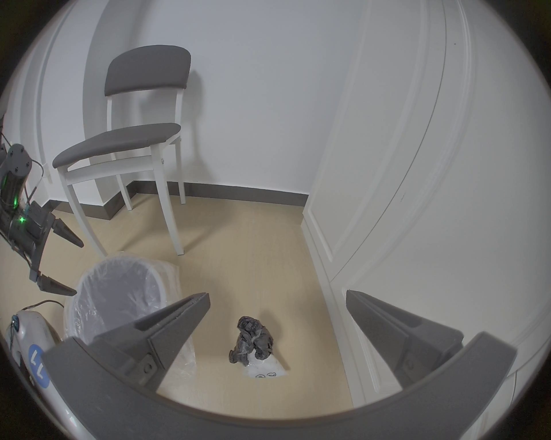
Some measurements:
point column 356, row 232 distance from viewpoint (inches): 15
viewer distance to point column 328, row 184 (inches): 21
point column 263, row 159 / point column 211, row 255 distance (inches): 22
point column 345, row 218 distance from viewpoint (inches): 17
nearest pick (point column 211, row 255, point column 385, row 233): point column 385, row 233
